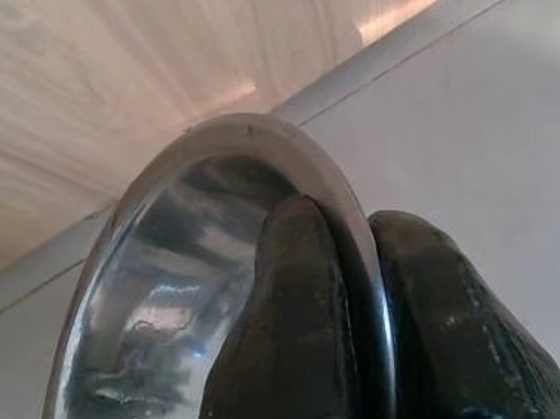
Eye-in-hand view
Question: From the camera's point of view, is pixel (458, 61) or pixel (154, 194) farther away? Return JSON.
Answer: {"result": "pixel (458, 61)"}

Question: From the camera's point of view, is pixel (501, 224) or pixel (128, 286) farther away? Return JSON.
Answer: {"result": "pixel (501, 224)"}

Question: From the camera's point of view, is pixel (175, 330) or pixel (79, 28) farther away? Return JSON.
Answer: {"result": "pixel (79, 28)"}

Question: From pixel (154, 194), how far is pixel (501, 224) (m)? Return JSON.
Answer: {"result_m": 0.554}

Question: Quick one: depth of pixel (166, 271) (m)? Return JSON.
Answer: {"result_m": 0.169}

